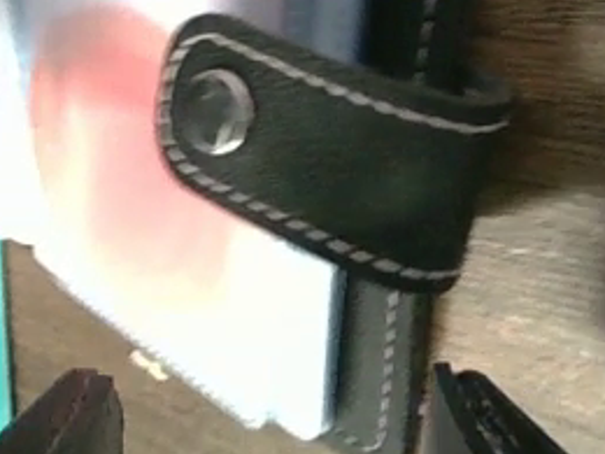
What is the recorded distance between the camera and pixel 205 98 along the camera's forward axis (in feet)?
0.338

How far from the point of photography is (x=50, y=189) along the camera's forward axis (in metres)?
0.153

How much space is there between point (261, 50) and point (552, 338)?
49mm

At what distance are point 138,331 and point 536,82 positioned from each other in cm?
7.8

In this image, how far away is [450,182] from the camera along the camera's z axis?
9.2cm

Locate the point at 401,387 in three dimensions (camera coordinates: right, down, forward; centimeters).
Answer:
(1.3, 2.1, 12.5)

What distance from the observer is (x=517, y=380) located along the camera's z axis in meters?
0.118

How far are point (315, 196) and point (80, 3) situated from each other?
2.16 inches

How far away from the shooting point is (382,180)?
94mm

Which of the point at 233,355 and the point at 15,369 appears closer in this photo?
the point at 233,355

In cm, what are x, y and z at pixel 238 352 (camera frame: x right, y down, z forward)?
(-0.9, 1.8, 13.5)

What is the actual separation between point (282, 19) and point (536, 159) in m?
0.034

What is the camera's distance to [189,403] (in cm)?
16.8

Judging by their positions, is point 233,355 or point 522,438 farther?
point 233,355

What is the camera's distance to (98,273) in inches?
5.92

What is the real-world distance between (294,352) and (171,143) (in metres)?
0.036

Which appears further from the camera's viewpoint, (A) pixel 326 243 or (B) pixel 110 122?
(B) pixel 110 122

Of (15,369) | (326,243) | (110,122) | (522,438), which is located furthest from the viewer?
(15,369)

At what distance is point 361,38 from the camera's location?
4.11 inches

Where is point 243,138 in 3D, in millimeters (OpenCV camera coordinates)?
(-7, -10, 101)

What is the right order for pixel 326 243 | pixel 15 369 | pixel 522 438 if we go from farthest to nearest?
1. pixel 15 369
2. pixel 326 243
3. pixel 522 438

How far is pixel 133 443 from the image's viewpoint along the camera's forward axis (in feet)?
0.608
